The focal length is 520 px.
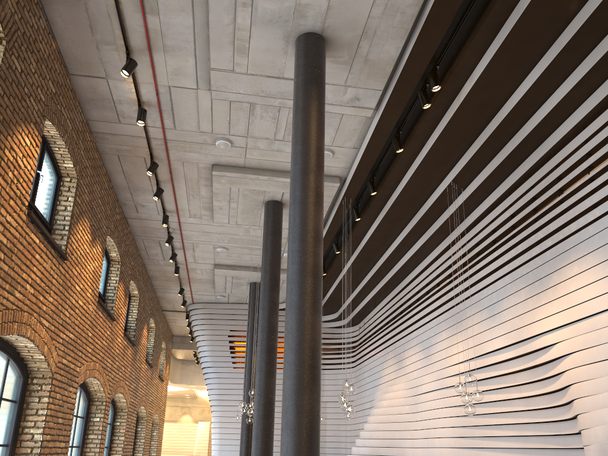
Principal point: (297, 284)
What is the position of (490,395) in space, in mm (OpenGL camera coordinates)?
(3157, -1809, -8572)

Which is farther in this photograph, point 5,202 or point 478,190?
point 478,190

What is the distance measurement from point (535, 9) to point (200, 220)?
790 centimetres

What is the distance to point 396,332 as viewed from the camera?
1292 centimetres

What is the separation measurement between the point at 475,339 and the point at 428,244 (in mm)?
2628

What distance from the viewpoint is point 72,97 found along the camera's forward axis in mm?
7451

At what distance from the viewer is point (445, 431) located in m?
9.79

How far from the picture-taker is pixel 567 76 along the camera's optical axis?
6163mm

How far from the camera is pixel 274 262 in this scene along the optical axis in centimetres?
996

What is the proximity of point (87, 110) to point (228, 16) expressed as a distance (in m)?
3.15

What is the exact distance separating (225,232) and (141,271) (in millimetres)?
3262

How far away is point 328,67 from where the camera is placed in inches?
266

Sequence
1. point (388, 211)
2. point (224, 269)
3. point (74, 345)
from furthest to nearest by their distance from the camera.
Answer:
point (224, 269) > point (388, 211) > point (74, 345)

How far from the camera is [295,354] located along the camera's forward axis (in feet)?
16.5

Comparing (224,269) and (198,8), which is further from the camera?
(224,269)

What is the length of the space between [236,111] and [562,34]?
14.4 feet

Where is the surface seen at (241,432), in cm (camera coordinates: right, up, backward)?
(-153, -401, -1419)

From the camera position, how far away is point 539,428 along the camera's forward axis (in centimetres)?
775

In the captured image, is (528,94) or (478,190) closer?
(528,94)

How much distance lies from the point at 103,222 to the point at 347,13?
593 centimetres

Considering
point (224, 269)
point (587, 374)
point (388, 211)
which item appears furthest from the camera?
point (224, 269)

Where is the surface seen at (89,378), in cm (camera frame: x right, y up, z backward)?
(-397, -179, -1000)

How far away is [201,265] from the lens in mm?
14512
